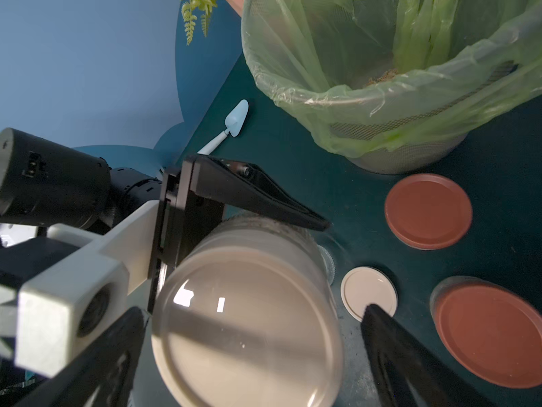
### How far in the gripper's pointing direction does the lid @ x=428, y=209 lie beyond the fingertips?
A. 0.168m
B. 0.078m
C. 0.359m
A

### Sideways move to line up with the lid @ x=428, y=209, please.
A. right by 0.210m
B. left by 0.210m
A

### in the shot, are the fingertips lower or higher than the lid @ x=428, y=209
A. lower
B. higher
A

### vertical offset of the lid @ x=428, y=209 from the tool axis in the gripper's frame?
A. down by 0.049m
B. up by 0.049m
A

